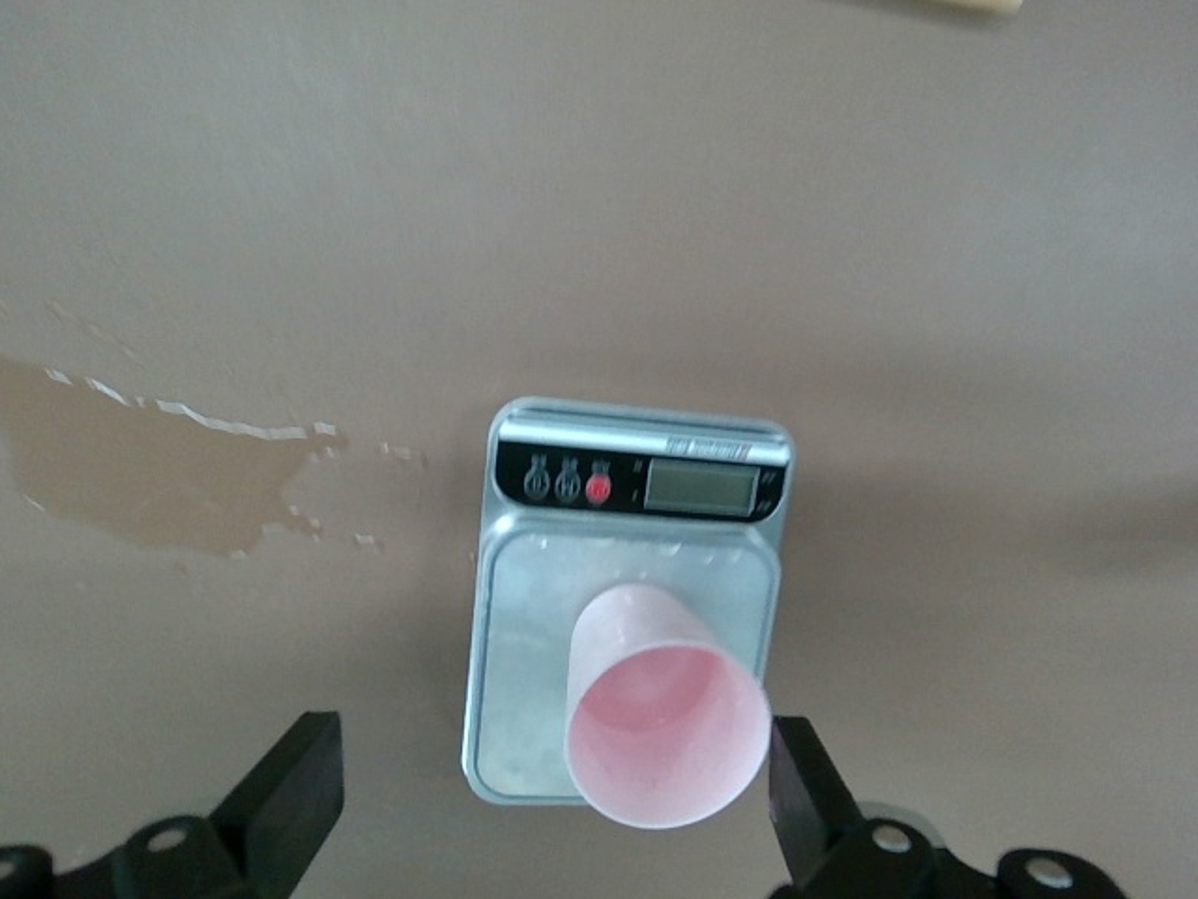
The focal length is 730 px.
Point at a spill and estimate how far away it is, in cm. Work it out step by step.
Pixel: (156, 472)
Endpoints: (144, 546), (173, 403)
Apparent span = sqrt((173 - 144)^2 + (546 - 403)^2) = 146 px
Real span ≈ 7.1 cm
Distance from the camera = focal length * real span / apparent span = 730 * 7.1 / 146 = 35.5 cm
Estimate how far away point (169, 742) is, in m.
0.363
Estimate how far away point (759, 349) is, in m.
0.361
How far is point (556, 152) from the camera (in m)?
0.326
